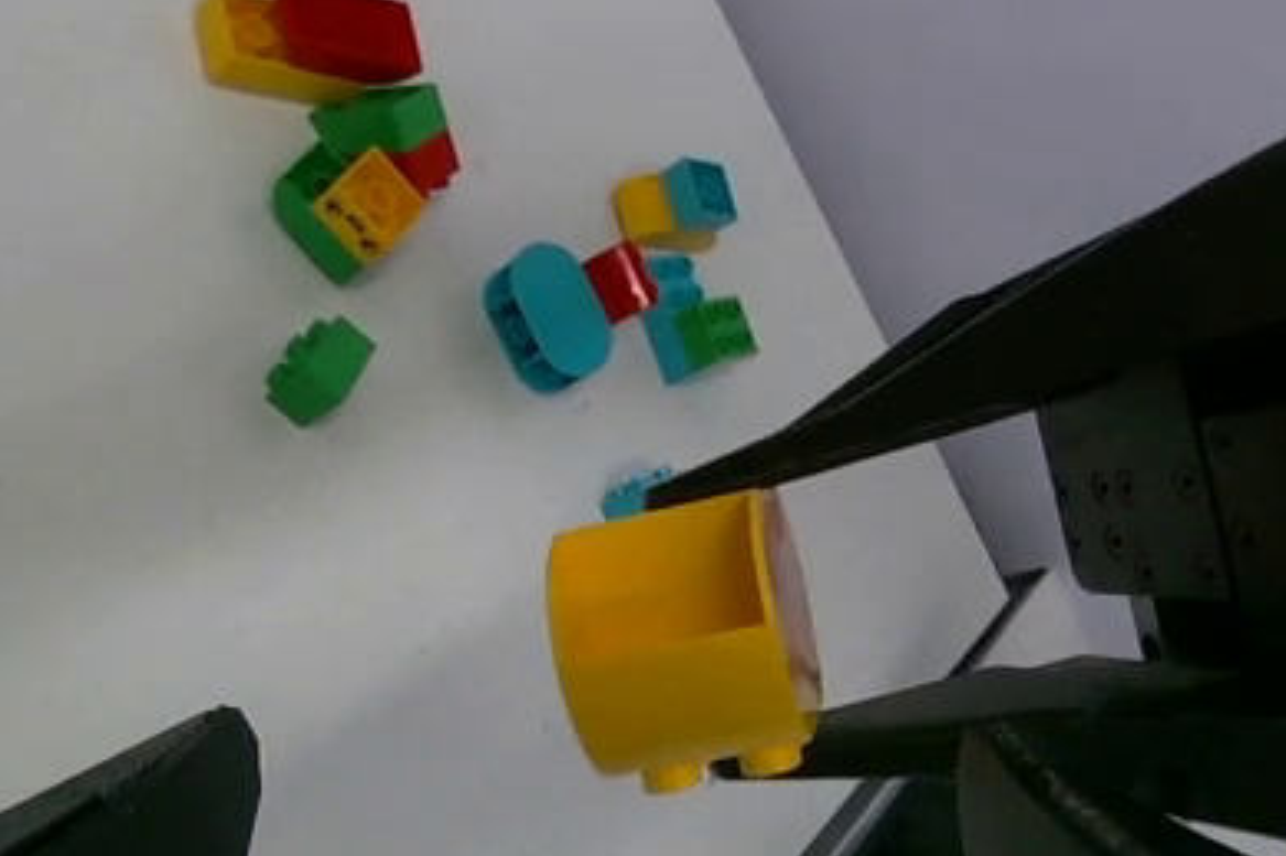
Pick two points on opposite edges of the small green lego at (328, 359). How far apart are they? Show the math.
Actual size: about 4.3 cm
Edges: (278, 410), (358, 331)
Size in pixels = sqrt((358 - 278)^2 + (410 - 331)^2) = 112 px
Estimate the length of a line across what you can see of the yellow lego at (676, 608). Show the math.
Actual size: about 3.7 cm
Edges: (657, 513), (707, 763)
Size in pixels = sqrt((707 - 657)^2 + (763 - 513)^2) = 255 px
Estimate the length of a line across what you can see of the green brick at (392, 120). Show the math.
Actual size: about 5.4 cm
Edges: (317, 133), (445, 112)
Size in pixels = sqrt((445 - 317)^2 + (133 - 112)^2) = 130 px
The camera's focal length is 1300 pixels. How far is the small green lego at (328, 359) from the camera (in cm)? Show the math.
Depth = focal length * actual size / size in pixels = 1300 * 4.3 / 112 = 49.9 cm
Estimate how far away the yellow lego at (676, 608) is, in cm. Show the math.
Depth = focal length * actual size / size in pixels = 1300 * 3.7 / 255 = 18.9 cm
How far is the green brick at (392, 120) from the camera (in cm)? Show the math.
Depth = focal length * actual size / size in pixels = 1300 * 5.4 / 130 = 54.0 cm
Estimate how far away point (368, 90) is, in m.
0.544
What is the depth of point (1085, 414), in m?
0.229
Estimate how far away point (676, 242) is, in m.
0.687
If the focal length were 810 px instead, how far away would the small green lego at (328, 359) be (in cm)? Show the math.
Depth = focal length * actual size / size in pixels = 810 * 4.3 / 112 = 31.1 cm
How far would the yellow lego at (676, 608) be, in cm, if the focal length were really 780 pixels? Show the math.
Depth = focal length * actual size / size in pixels = 780 * 3.7 / 255 = 11.3 cm
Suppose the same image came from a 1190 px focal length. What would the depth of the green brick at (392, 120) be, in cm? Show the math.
Depth = focal length * actual size / size in pixels = 1190 * 5.4 / 130 = 49.4 cm
